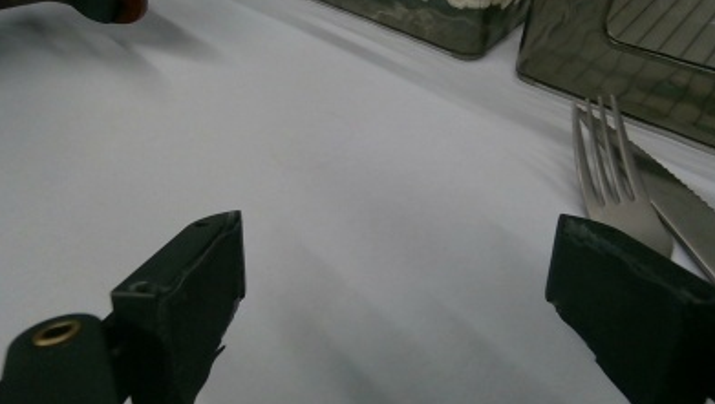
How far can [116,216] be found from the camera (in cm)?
16.9

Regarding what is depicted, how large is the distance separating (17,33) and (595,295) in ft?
1.280

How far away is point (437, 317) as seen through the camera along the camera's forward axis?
128 mm

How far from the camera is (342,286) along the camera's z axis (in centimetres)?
13.9

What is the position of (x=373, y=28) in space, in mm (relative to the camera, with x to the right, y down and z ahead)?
(10, -106, 242)

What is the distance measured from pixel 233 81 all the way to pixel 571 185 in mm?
179

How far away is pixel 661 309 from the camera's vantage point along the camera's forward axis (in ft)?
0.211

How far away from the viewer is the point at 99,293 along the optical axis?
0.146m

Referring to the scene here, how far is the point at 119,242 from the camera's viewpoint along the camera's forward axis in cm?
16.0

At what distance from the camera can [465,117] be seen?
18.5cm

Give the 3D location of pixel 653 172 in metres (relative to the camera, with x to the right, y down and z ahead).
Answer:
(0.114, -0.011, 0.152)

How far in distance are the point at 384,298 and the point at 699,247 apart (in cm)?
10.5

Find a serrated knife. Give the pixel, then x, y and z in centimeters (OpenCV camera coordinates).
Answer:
[692,218], at (11.7, 0.6, 13.8)

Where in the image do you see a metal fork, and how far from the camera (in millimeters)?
[613, 180], 152 millimeters

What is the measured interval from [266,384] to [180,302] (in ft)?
0.234

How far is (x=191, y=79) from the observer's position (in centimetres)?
22.9

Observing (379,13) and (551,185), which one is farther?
(379,13)

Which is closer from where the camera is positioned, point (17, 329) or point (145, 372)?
point (145, 372)

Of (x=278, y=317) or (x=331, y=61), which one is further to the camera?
(x=331, y=61)
